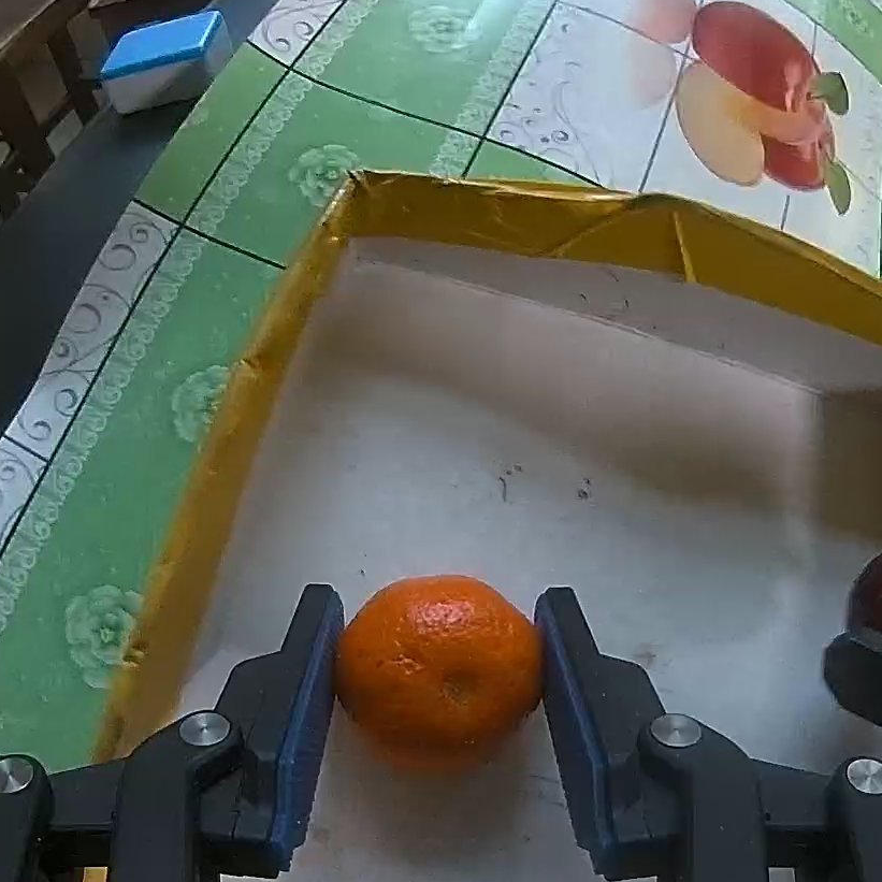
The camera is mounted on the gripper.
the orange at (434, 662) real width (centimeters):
3.2
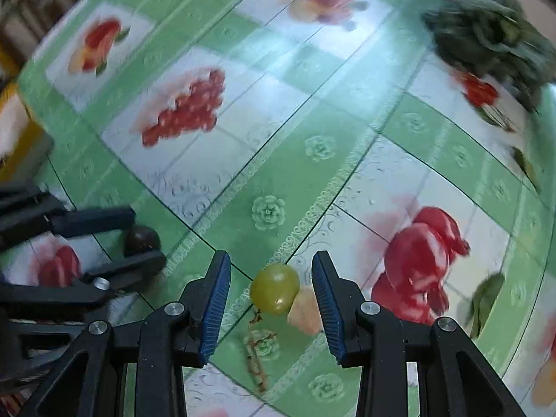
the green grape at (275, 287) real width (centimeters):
2.4
